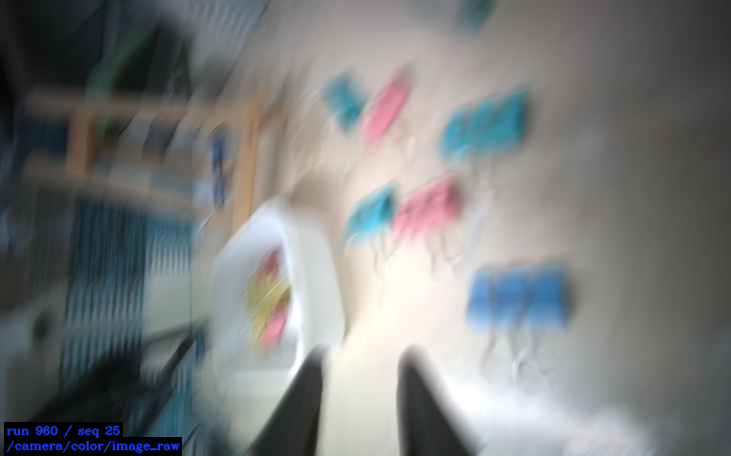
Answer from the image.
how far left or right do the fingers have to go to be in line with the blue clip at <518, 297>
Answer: right 92 millimetres
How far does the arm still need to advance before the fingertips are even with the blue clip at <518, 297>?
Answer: 57 millimetres
